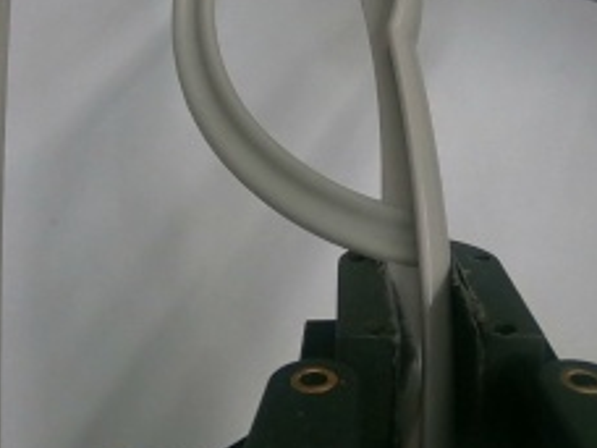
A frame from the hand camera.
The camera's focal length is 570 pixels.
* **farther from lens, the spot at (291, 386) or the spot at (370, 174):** the spot at (370, 174)
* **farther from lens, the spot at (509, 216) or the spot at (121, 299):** the spot at (509, 216)
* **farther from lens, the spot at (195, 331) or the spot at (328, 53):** the spot at (328, 53)
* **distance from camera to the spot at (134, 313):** 0.19 m
